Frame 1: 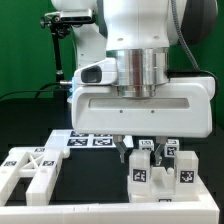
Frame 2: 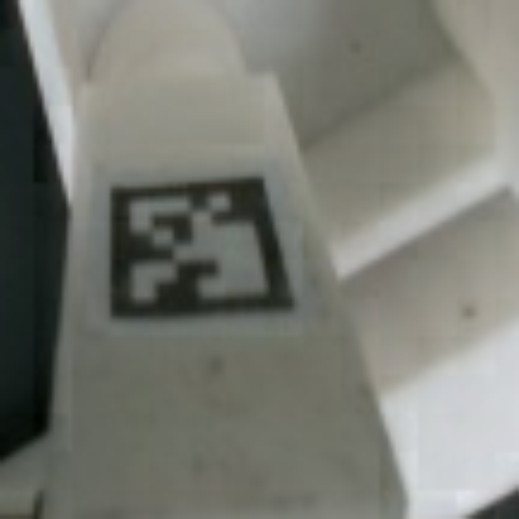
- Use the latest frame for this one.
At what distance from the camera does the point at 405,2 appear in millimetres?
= 153
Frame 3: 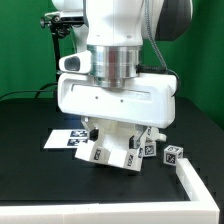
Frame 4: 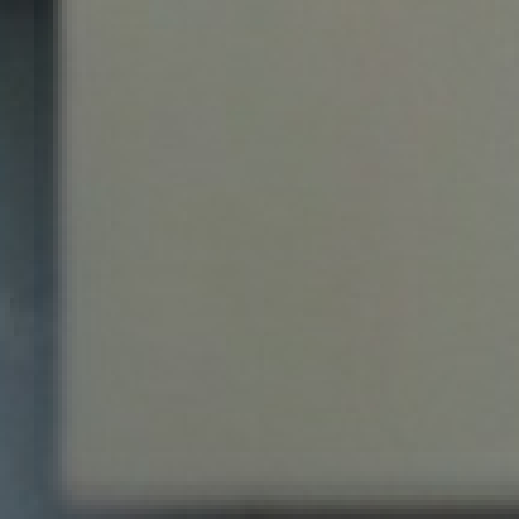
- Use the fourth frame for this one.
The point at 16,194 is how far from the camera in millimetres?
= 153
